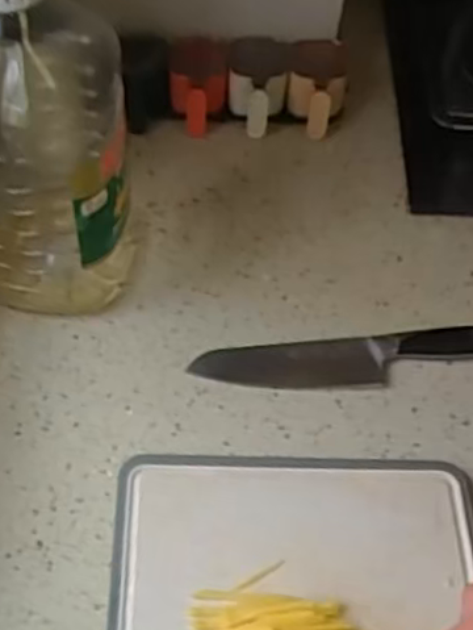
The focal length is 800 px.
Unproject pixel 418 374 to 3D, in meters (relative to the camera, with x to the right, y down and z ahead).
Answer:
(0.165, 0.054, 0.740)

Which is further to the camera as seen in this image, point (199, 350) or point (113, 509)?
point (199, 350)

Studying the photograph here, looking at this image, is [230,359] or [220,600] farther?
[230,359]

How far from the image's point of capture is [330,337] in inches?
29.98

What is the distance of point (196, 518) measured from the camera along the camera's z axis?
2.084ft

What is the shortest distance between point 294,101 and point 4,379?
468 millimetres

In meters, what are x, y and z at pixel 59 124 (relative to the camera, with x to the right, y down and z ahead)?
(-0.164, -0.177, 0.732)

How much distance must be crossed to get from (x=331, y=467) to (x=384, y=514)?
2.25 inches

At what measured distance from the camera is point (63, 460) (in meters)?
0.67

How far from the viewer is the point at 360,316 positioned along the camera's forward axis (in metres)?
0.78

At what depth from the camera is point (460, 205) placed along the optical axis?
952 millimetres

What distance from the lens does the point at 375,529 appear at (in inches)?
25.17

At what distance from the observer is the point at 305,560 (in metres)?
0.63

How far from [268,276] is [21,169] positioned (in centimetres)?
28.8

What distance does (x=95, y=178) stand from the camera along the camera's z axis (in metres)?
0.64

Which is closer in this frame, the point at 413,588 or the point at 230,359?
the point at 413,588

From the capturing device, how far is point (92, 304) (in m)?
0.76

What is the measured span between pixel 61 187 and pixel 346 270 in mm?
318

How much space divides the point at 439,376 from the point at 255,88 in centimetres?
35.9

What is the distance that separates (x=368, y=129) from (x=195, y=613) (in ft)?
1.89

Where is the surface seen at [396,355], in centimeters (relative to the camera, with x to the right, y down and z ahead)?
(14.5, 3.7, 74.1)
